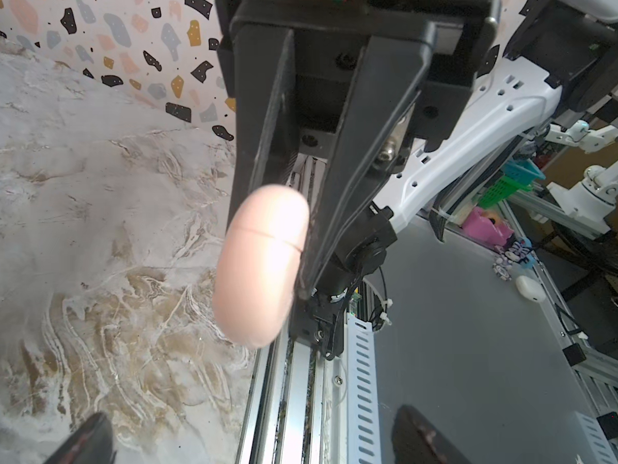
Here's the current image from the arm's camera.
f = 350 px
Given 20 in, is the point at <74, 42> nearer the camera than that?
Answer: No.
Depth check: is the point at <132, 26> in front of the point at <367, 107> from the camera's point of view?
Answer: No.
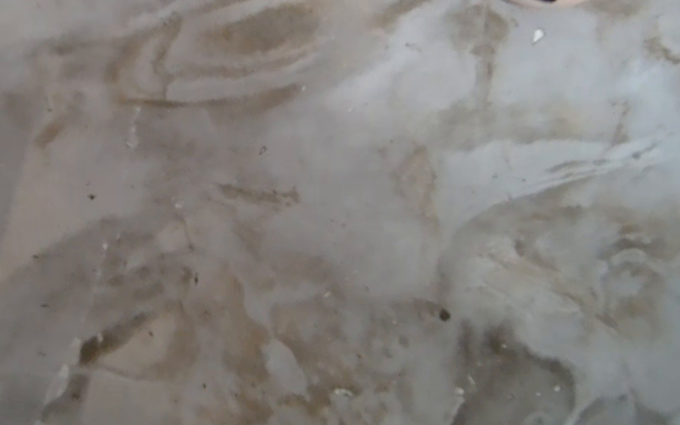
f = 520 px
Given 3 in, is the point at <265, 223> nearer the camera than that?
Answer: No.
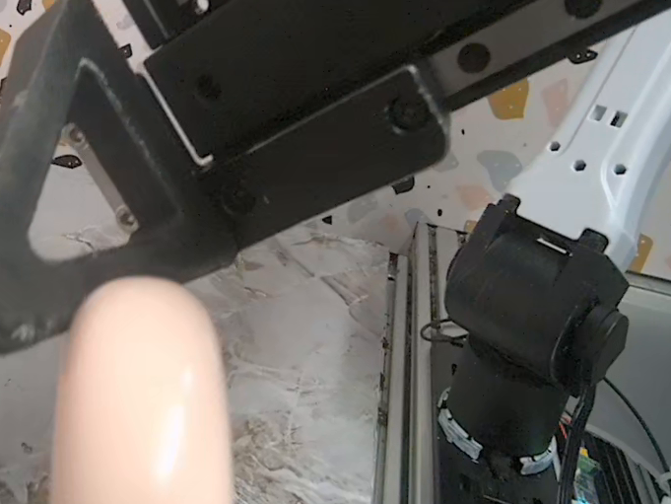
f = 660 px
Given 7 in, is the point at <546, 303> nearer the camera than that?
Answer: No.
